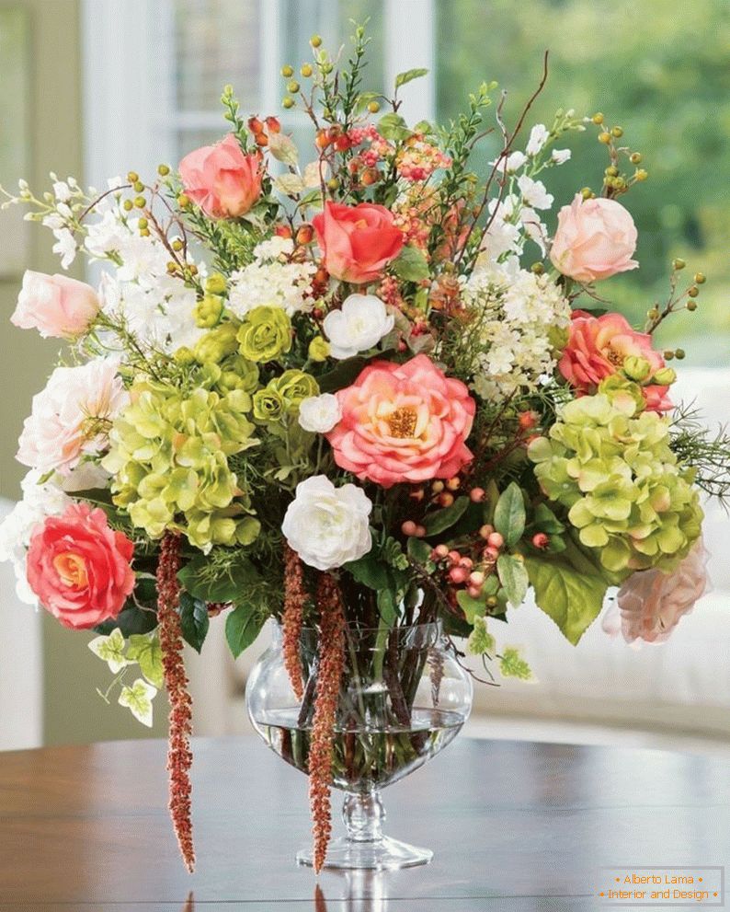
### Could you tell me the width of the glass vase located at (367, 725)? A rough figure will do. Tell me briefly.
Around 0.2 meters, I'd say.

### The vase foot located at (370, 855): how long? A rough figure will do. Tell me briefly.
0.1 meters, roughly.

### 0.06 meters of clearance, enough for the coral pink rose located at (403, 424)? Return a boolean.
false

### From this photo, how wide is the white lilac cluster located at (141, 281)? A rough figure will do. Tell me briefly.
Looks like 0.1 meters.

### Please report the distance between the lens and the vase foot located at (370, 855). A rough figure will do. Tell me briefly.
Estimated at 2.0 meters.

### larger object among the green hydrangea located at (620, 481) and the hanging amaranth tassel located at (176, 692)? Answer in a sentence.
The hanging amaranth tassel is the bigger object.

